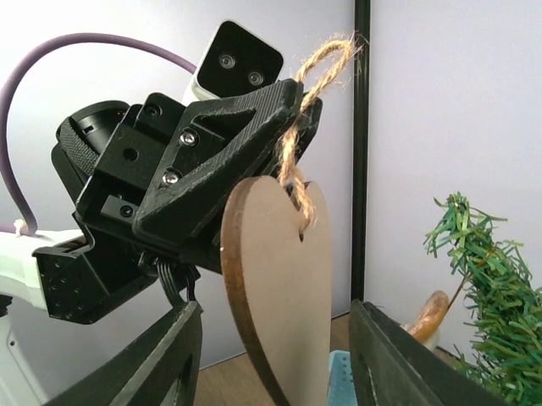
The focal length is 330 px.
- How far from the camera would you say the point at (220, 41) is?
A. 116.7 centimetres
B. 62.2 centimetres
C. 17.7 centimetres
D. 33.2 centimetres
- C
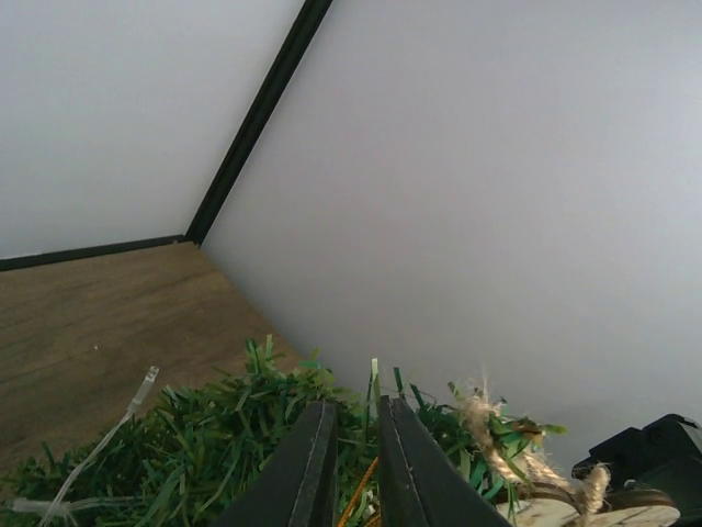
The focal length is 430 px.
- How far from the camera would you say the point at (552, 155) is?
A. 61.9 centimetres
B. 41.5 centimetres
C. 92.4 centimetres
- A
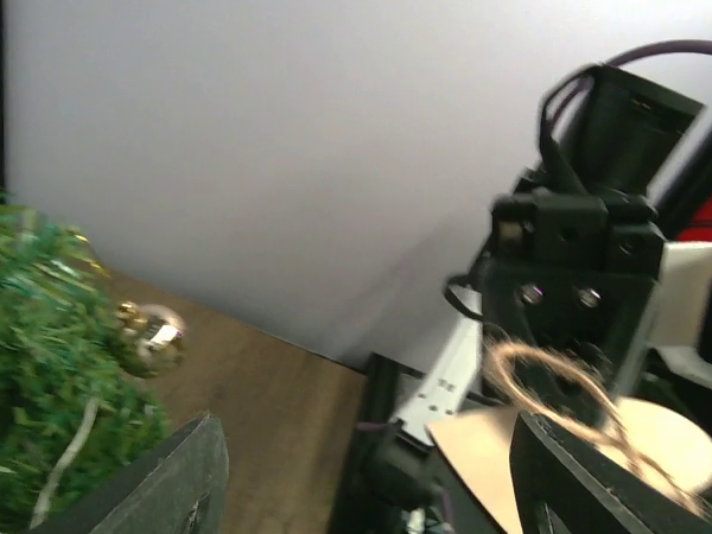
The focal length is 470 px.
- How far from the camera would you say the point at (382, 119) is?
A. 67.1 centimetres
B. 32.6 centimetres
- A
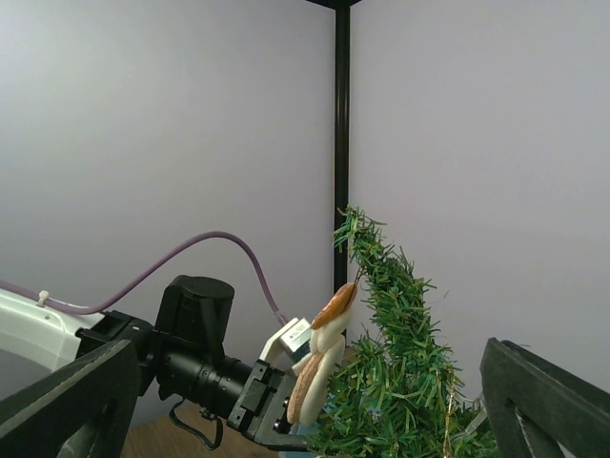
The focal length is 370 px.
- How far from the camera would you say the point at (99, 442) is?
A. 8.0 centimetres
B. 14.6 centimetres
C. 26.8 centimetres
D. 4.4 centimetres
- A
